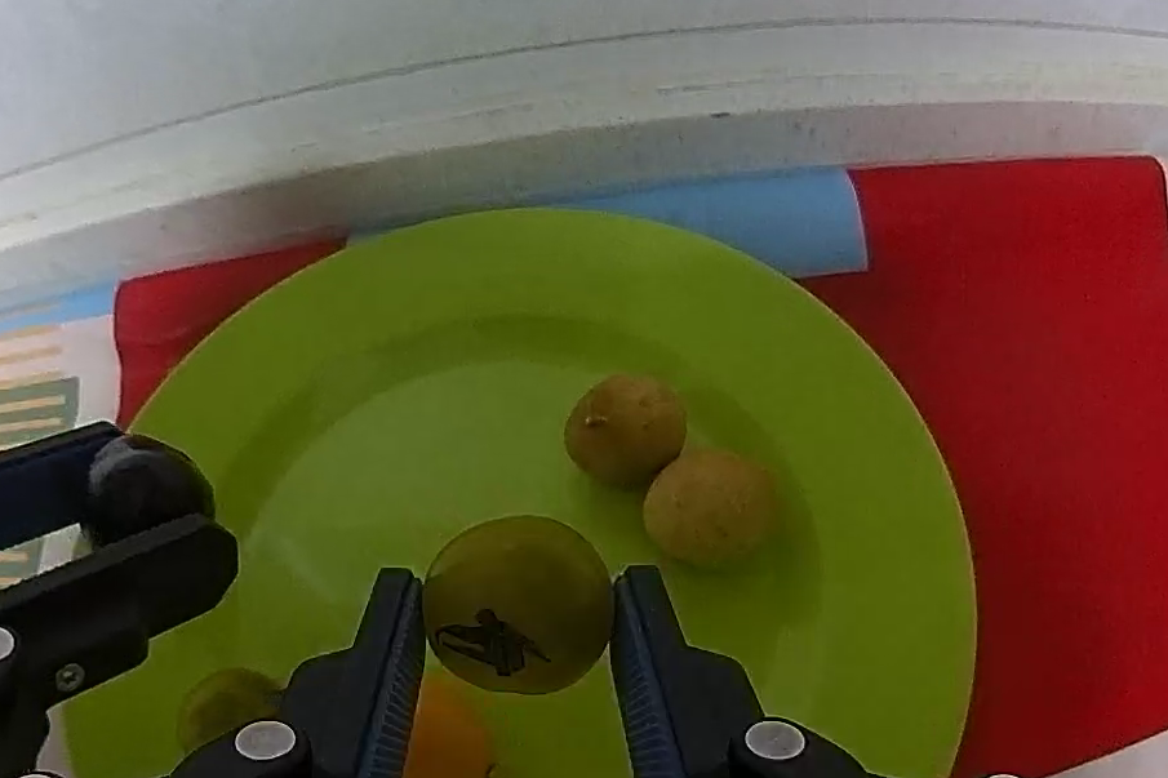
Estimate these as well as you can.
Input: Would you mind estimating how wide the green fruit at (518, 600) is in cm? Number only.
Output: 2.7
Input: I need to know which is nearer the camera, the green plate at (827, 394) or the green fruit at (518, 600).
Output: green fruit
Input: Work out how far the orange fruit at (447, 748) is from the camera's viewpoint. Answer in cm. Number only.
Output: 14.0
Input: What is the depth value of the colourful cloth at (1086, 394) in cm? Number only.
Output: 18.4
